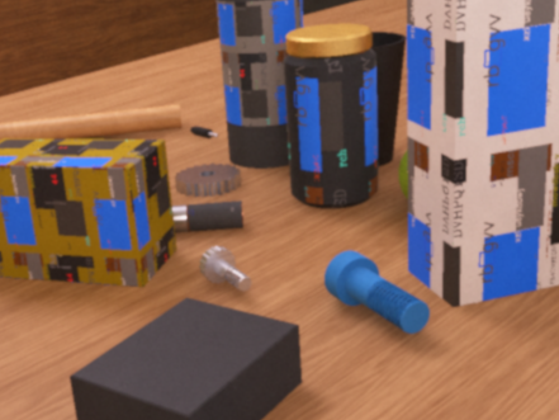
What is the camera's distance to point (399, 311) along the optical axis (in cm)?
49.9

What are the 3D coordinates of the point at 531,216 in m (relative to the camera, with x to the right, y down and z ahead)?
(0.147, 0.004, 0.540)

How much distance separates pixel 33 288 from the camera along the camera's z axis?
0.60m

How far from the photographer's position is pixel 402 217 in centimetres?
68.5

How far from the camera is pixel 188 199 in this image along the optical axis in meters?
0.75

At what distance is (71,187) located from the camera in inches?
22.76

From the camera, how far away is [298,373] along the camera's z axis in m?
0.47

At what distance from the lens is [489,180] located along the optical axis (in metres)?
0.52

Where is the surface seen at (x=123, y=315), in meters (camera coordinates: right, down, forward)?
(-0.099, 0.067, 0.556)

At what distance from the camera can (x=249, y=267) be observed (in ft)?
2.02

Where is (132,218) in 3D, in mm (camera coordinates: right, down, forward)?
(-96, 6, 575)

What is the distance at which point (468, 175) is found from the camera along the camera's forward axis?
20.34 inches
